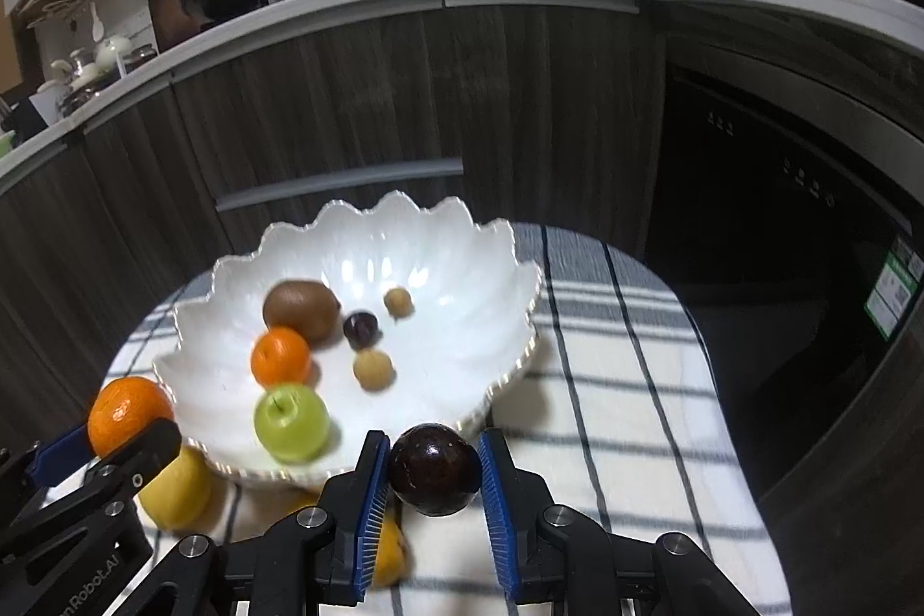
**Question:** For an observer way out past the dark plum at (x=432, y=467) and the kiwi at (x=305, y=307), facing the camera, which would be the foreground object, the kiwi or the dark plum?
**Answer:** The kiwi

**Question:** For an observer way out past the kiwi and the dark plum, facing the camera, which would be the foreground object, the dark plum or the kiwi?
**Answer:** The kiwi

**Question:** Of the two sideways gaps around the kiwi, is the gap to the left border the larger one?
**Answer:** No

